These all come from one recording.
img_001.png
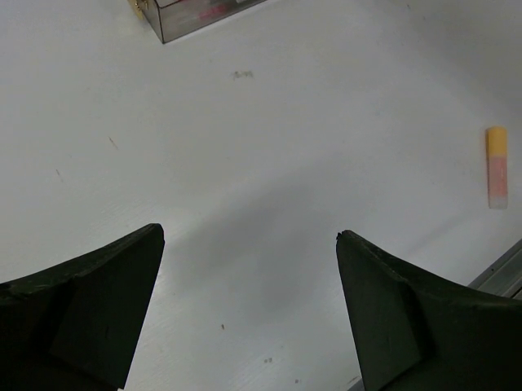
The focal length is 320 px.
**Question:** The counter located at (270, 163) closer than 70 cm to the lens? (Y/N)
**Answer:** Y

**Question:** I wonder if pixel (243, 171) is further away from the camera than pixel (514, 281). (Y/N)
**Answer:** N

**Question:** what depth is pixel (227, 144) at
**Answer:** 38.1 cm

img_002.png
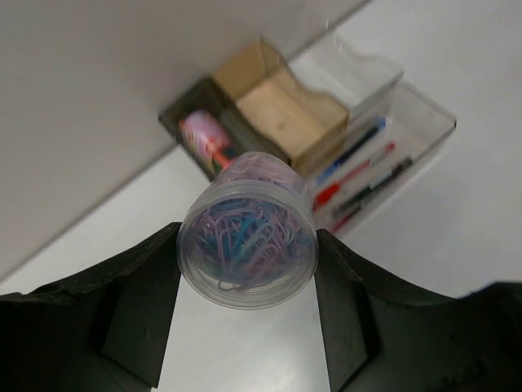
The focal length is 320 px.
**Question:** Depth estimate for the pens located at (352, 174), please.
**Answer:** 37.1 cm

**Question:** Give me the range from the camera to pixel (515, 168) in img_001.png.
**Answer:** 46.5 cm

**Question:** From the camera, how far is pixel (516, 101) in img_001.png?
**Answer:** 48.5 cm

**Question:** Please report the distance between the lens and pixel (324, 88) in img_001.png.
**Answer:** 42.1 cm

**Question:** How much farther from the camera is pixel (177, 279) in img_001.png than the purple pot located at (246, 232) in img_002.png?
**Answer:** 21.9 cm

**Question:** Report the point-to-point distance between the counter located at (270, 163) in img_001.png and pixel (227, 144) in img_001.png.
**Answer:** 5.6 cm

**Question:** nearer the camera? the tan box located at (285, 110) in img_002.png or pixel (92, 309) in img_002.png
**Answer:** Pixel (92, 309) in img_002.png

